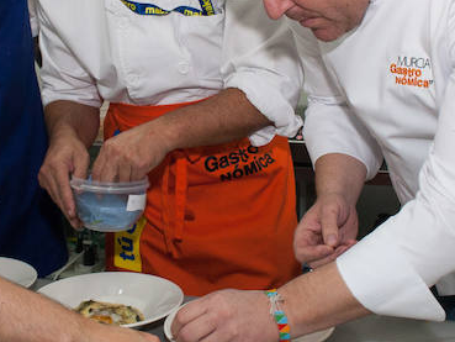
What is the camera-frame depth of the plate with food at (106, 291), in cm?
171.7
